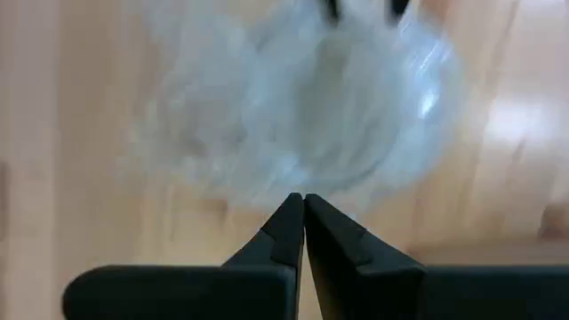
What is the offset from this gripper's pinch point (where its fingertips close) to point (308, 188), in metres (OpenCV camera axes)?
(0.009, 0.003, 0.127)

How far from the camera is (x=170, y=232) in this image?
0.231 m

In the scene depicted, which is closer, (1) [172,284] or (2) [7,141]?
(1) [172,284]

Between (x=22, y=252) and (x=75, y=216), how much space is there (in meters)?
0.050

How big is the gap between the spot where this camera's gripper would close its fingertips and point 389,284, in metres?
0.067

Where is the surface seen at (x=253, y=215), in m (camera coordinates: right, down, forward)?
(-0.025, 0.044, 0.236)

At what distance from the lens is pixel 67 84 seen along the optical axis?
7.74 inches

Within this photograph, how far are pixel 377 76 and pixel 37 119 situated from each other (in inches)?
9.76

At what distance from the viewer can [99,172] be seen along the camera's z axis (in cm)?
21.3

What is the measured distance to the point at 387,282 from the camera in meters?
0.043

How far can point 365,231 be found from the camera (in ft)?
0.247

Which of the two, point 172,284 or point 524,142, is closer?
point 172,284

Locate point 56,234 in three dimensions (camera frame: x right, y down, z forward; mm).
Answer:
(-176, 56, 220)

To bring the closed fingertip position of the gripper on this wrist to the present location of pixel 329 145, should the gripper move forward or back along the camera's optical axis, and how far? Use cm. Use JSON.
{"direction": "forward", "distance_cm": 12.1}

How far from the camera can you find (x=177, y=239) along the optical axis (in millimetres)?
233

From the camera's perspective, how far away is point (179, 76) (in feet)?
0.670

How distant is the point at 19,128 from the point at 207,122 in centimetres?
12.9

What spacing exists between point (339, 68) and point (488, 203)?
18.7cm

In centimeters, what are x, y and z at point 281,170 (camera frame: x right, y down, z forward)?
(-0.3, 0.7, 23.0)

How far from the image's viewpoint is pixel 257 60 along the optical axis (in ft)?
0.683

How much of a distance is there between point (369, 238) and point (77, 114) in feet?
0.718

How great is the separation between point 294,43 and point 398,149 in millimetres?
120

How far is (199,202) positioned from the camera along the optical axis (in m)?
0.228

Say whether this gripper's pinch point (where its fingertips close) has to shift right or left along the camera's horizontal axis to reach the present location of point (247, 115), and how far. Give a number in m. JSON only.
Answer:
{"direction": "left", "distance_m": 0.038}
